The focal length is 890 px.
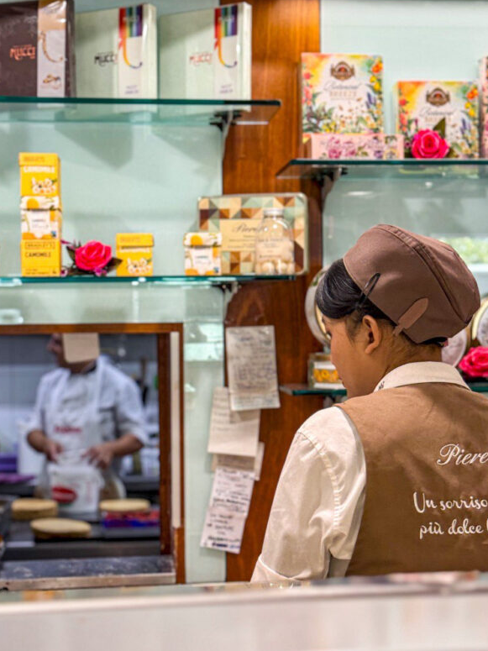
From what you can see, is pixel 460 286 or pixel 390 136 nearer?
pixel 460 286

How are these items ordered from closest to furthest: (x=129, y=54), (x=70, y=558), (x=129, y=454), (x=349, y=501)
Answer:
(x=349, y=501) < (x=129, y=54) < (x=70, y=558) < (x=129, y=454)

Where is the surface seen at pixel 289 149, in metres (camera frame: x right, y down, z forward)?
(0.14, -0.56, 2.80)

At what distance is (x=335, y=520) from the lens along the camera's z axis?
1.42m

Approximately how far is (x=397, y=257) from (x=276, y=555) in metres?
0.55

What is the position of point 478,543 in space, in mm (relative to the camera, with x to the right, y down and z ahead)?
(386, 359, 1461)

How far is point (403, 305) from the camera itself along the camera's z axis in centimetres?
156

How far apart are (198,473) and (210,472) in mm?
37

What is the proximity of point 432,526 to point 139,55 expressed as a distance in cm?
171

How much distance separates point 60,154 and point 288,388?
1.01 m

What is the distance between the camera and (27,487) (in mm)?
5115

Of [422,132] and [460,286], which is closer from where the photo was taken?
[460,286]

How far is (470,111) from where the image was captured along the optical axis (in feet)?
8.98

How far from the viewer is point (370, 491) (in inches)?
55.5

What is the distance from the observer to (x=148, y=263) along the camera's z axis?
2.55 metres

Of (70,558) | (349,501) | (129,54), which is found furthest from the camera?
(70,558)

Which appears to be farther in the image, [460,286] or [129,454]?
[129,454]

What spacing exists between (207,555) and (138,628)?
2214 mm

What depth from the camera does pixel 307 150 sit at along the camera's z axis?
104 inches

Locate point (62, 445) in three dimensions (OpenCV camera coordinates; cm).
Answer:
(-101, 67, 497)

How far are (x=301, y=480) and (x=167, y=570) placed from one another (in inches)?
55.1

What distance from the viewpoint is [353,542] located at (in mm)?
1430

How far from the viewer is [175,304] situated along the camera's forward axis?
9.11ft
